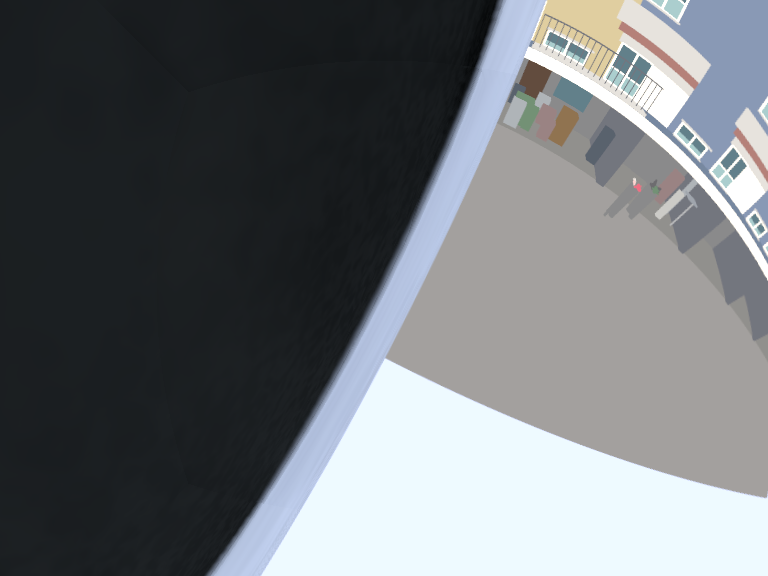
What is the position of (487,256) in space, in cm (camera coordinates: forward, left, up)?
(495.1, -185.7, 56.5)

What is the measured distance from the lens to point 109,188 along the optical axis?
61mm

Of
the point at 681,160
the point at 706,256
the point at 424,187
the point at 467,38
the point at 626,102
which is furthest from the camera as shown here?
the point at 706,256

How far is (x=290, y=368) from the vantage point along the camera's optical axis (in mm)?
356

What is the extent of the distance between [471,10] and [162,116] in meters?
0.47

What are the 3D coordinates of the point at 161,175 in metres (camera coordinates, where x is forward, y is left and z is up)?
(0.081, 0.084, 0.042)

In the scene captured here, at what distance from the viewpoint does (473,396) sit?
12.608 feet

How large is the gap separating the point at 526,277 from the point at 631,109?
5801mm

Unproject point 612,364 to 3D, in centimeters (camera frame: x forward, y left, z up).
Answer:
(425.0, -442.5, -148.1)

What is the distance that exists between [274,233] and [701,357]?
1048.1 cm

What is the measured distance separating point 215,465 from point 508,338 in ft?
15.25

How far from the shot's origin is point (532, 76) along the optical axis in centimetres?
739.1

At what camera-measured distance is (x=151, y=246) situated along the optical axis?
0.09m

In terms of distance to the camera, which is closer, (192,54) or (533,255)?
(192,54)

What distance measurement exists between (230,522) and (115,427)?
1.594 ft

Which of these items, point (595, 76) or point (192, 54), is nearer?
point (192, 54)

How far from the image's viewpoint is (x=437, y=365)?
400.4 centimetres

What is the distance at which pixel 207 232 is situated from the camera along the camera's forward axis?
0.12 m

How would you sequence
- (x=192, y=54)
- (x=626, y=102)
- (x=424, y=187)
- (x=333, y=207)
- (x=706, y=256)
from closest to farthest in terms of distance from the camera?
(x=192, y=54)
(x=333, y=207)
(x=424, y=187)
(x=626, y=102)
(x=706, y=256)

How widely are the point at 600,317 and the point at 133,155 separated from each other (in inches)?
253.27

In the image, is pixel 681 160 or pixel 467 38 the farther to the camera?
pixel 681 160

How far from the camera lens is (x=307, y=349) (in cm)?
39.4

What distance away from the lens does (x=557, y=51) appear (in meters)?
4.52
